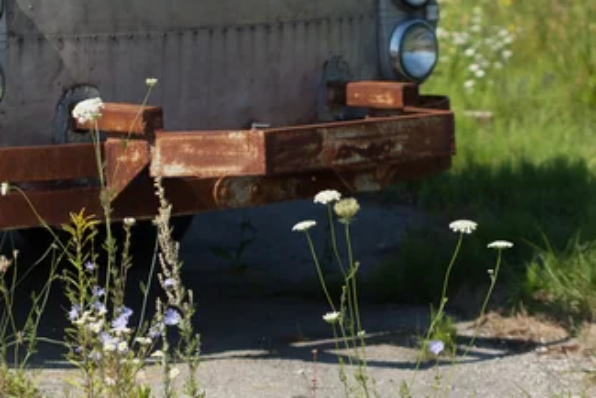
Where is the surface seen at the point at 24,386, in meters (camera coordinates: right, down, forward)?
(-0.84, 0.57, 10.21)

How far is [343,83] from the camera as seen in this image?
12246 mm

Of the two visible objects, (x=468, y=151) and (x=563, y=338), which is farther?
(x=468, y=151)

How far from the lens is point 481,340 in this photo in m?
12.2

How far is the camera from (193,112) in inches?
453

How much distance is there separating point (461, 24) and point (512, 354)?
884 cm

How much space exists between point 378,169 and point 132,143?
1190 millimetres

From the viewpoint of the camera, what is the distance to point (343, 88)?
12238mm

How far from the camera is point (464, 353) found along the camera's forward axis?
1168 centimetres

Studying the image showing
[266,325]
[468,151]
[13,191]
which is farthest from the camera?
[468,151]

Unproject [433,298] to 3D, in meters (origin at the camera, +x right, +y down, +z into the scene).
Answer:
(0.53, 0.39, 13.08)

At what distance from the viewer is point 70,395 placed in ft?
34.1

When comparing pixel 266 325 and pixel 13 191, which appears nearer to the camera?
pixel 13 191

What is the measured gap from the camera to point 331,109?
40.3 feet

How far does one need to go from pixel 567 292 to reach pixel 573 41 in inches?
263

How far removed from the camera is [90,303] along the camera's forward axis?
340 inches

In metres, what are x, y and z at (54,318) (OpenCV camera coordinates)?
(-0.92, 0.45, 12.62)

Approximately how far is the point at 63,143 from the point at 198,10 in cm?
78

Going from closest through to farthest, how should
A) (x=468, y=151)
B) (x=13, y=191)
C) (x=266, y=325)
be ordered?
(x=13, y=191) < (x=266, y=325) < (x=468, y=151)

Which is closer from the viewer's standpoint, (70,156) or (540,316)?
(70,156)

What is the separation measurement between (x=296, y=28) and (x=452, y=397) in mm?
1750

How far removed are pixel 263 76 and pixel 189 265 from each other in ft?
8.90

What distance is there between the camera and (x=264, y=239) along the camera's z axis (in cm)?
1517
